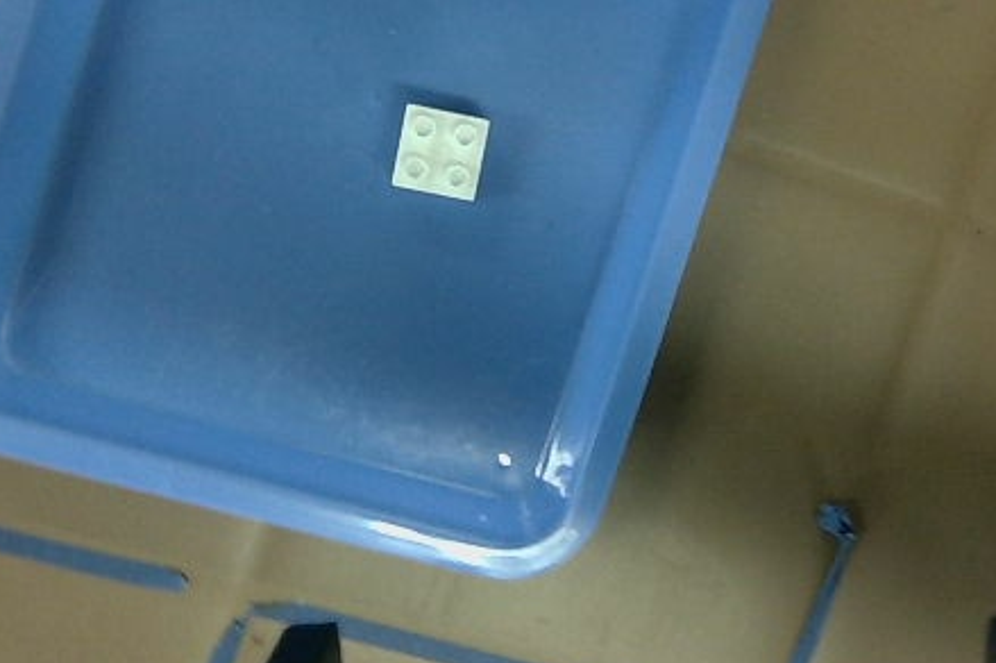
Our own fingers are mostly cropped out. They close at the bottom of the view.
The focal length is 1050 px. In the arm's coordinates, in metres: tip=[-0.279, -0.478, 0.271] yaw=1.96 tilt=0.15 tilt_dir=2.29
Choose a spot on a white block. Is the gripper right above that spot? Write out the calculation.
White block: pixel (441, 144)
Spot straight below the gripper: (525, 354)
Error right in the picture ≈ -0.032 m
Error up in the picture ≈ 0.086 m
Picture right, in the arm's axes = (cos(yaw), sin(yaw)) = (cos(1.96), sin(1.96)) = (-0.379, 0.925)
Picture up, in the arm's axes = (-sin(yaw), cos(yaw)) = (-0.925, -0.379)
Move = error right × picture right + error up × picture up = -0.032 × (-0.379, 0.925) + 0.086 × (-0.925, -0.379) = (-0.067, -0.062) m
Goal = tip + move = (-0.279, -0.478) + (-0.067, -0.062) = (-0.346, -0.540) m
Length of the move = √((-0.067)² + (-0.062)²) = 0.091 m
Lined up (within 0.02 m)? 0.091 ≥ 0.02, so no
